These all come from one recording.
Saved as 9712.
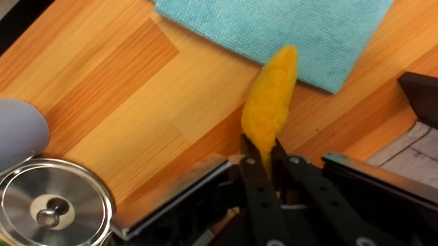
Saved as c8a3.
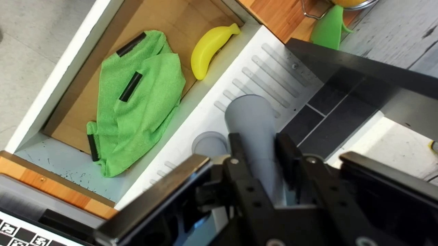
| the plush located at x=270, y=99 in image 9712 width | 29 mm |
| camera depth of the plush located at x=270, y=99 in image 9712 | 149 mm |
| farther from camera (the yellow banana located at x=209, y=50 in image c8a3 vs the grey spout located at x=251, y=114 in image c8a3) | the yellow banana |
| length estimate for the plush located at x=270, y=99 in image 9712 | 65 mm |
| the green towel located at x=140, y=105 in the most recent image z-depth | 371 mm |
